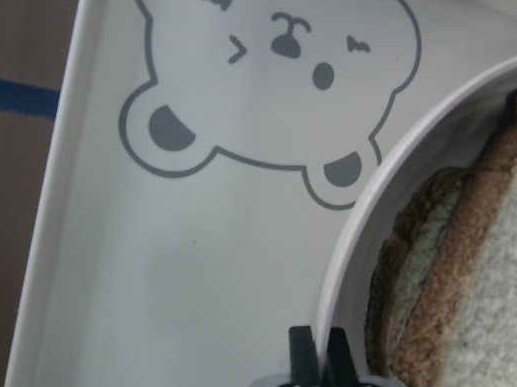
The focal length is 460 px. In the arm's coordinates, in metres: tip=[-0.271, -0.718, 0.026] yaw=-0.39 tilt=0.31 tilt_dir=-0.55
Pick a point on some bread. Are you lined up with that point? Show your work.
Bread: at (494, 325)
Spot straight below the gripper: (286, 321)
Offset right in the image ≈ 0.075 m
Offset up in the image ≈ 0.001 m
Image right, in the arm's axes = (cos(yaw), sin(yaw)) = (cos(-0.39), sin(-0.39)) = (0.925, -0.380)
Image up, in the arm's axes = (-sin(yaw), cos(yaw)) = (0.380, 0.925)
Move = offset right × image right + offset up × image up = 0.075 × (0.925, -0.380) + 0.001 × (0.380, 0.925) = (0.070, -0.028) m
Target = tip + move = (-0.271, -0.718) + (0.070, -0.028) = (-0.201, -0.746) m
Distance to move = √(0.070² + (-0.028)²) = 0.075 m
Lined up (within 0.02 m)? 0.075 ≥ 0.02, so no
